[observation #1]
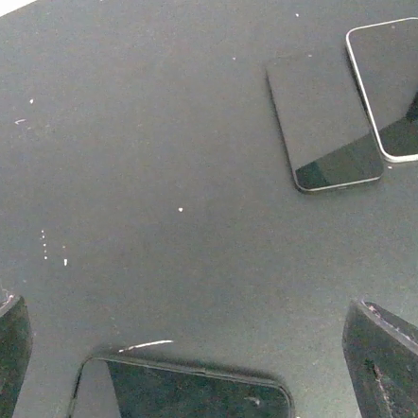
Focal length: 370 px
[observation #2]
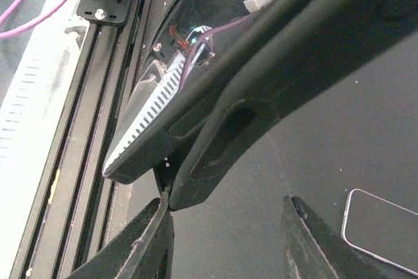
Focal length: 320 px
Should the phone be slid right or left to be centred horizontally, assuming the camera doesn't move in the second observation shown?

Left.

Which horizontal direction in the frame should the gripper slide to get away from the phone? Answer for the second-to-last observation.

Left.

